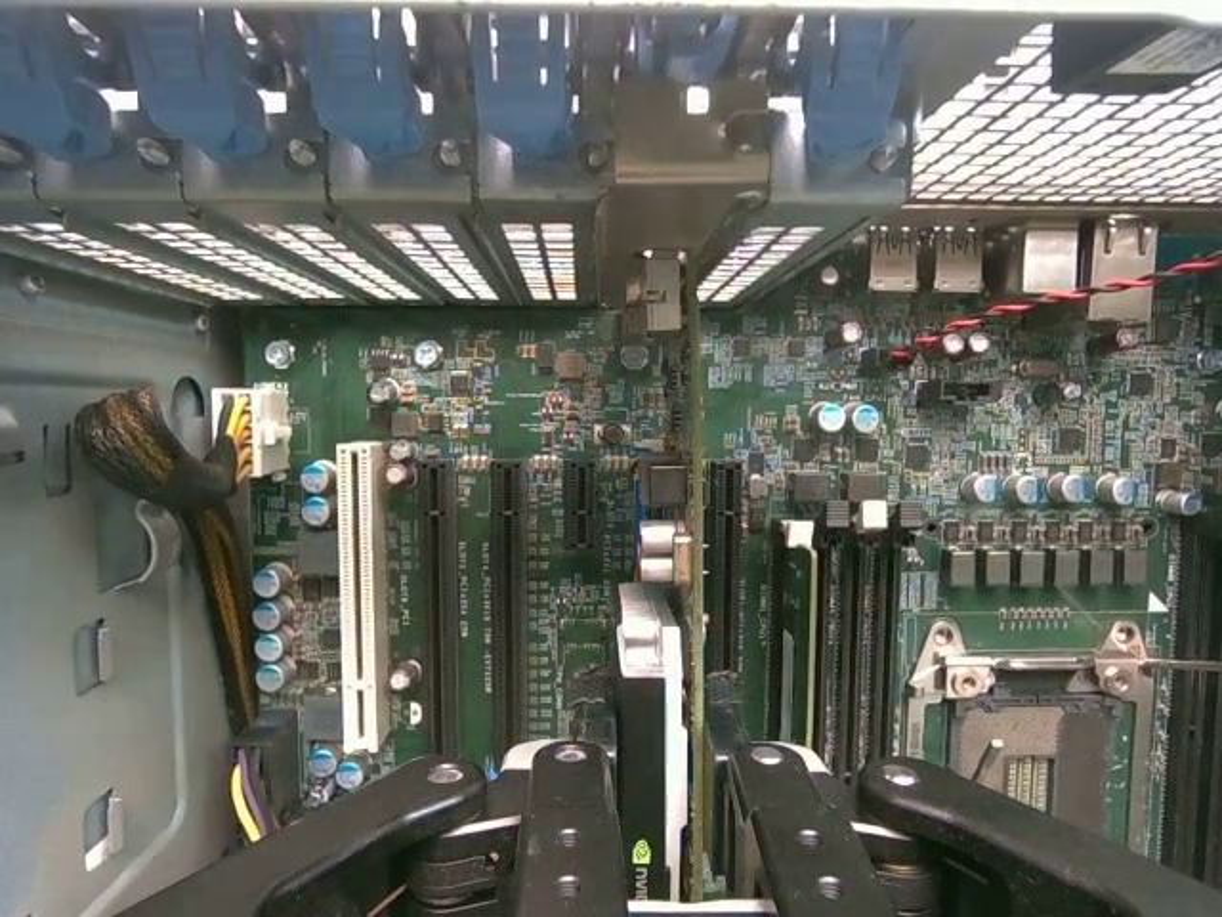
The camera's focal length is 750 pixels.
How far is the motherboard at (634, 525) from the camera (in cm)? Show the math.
Real span ≈ 27.5 cm
Endpoints: (252, 501), (1176, 560)
Span in the image = √((1176 − 252)² + (560 − 501)²) = 926 px
Distance from the camera = focal length × real span / span in the image = 750 × 27.5 / 926 = 22.3 cm
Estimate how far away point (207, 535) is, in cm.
19.4
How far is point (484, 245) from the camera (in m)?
0.134
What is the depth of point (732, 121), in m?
0.103
